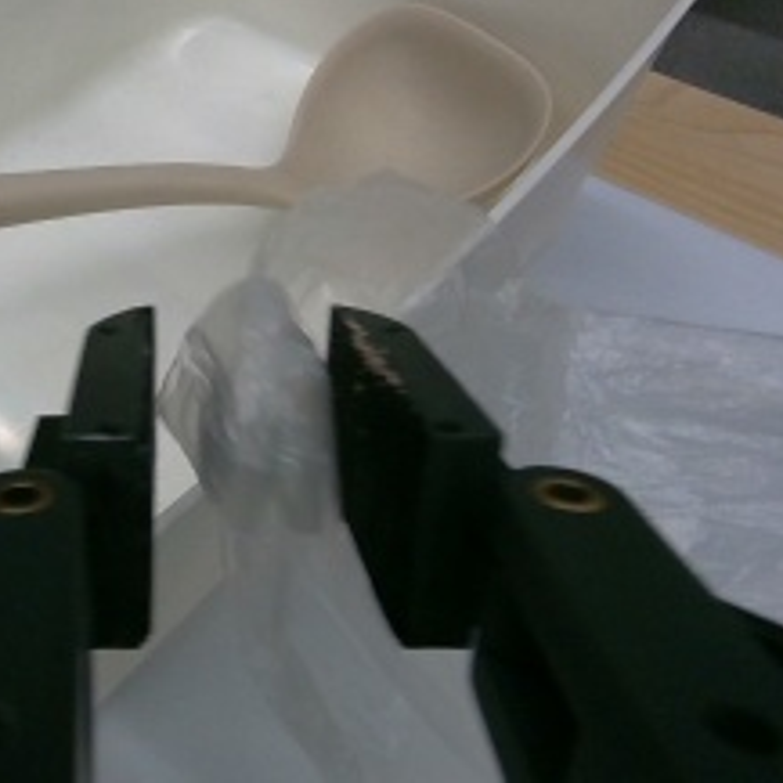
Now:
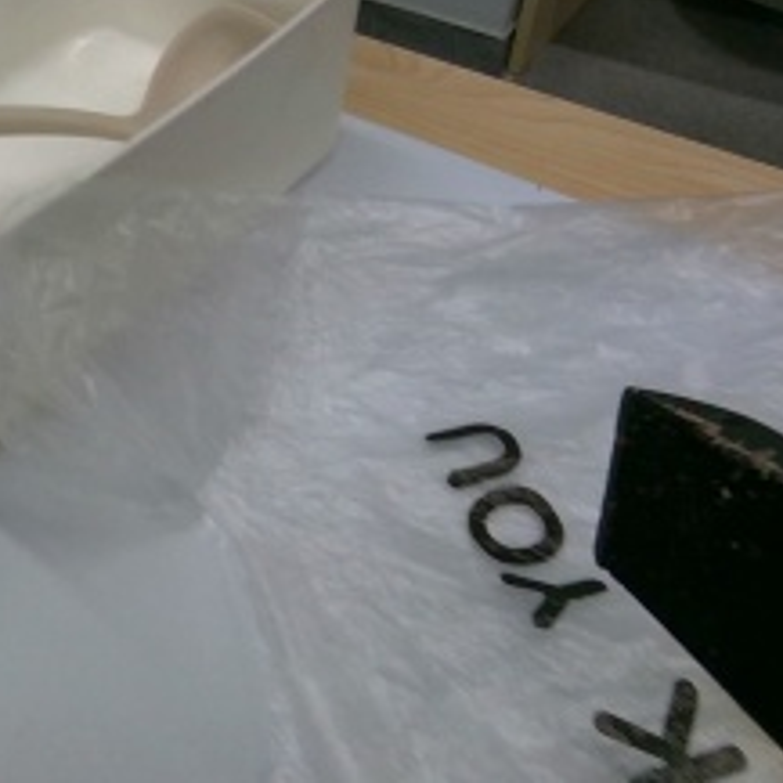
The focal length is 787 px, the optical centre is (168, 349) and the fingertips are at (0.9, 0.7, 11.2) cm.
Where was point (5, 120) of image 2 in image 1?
[117, 190]
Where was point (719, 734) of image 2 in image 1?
out of view
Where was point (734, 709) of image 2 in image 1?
out of view
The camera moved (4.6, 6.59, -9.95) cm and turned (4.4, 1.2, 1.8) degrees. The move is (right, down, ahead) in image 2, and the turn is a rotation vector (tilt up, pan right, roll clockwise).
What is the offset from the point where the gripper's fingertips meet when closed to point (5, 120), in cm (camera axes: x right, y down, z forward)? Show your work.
Same point in image 1: (117, 190)
Lens distortion: small
With the camera's turn undone = (117, 190) rotated by (-4.4, -1.2, -1.8) degrees = (97, 254)
Disparity in y = 254 − 120 = 134 px
Pixels from centre = 254 − 349 = -95 px
Depth = (focal length × move down − pixels from centre × move ahead) ÷ disparity = (787 × 6.59 − (-95) × (-9.95)) ÷ 134 = (5186.33 − 945.25) ÷ 134 = 4241.08 ÷ 134 = 31.6 cm
Right of the camera = (x − centre x) × depth ÷ focal length = (5 − 168) × 31.6 ÷ 787 = -6.5 cm
Down from the camera = (y − centre y) × depth ÷ focal length = (120 − 349) × 31.6 ÷ 787 = -9.2 cm
Offset = (right, down, depth) − fingertips = (-6.5, -9.2, 31.6) − (0.9, 0.7, 11.2) = (-7.4, -9.9, 20.4) cm
Between the fingers? no
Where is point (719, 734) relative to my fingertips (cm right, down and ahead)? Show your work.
Same point in image 1: out of view, so can't triangulate
Estimated depth ≈ 19.6 cm
Right of the camera ≈ 13.9 cm
Down from the camera ≈ 9.7 cm
Offset = (right, down, depth) − fingertips = (13.9, 9.7, 19.6) − (0.9, 0.7, 11.2) = (13.0, 9.0, 8.4) cm
Between the fingers? no
